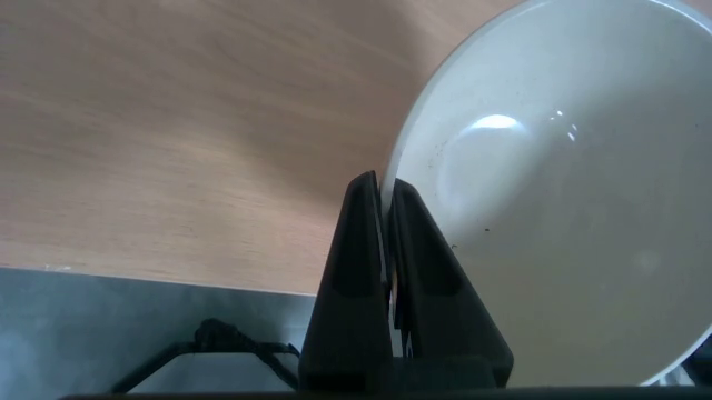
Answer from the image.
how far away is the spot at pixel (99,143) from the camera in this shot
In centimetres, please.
~13.0 cm

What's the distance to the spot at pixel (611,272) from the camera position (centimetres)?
~15.3 cm

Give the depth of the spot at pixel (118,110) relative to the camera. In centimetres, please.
~13.3 cm

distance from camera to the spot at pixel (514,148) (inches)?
~6.4 in

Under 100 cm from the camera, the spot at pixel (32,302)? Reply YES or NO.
YES

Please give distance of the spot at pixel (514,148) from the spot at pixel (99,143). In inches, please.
~6.7 in

